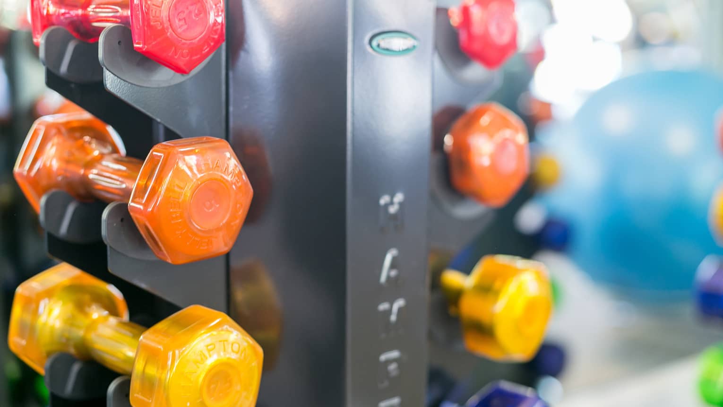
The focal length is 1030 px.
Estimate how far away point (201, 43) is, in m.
0.623
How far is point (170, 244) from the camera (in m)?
0.602
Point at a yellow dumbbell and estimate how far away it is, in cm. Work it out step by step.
Position in the image: (501, 306)
Opposite edges: (446, 270), (540, 343)
Span in the image = √((540 - 446)² + (343 - 270)²) = 119 px
Real span ≈ 9.0 cm
Distance from the camera = focal length · real span / span in the image = 1030 · 9.0 / 119 = 77.9 cm
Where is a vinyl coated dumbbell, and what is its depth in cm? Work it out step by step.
Position in the image: (155, 188)
Opposite edges: (24, 145), (244, 217)
Span in the image = √((244 - 24)² + (217 - 145)²) = 231 px
Real span ≈ 13.9 cm
Distance from the camera = focal length · real span / span in the image = 1030 · 13.9 / 231 = 62.0 cm
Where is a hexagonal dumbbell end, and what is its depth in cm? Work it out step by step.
Position in the image: (190, 199)
Opposite edges: (168, 262), (212, 137)
Span in the image = √((212 - 168)² + (262 - 137)²) = 133 px
Real span ≈ 7.8 cm
Distance from the camera = focal length · real span / span in the image = 1030 · 7.8 / 133 = 60.4 cm
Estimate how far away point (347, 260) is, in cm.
66.1
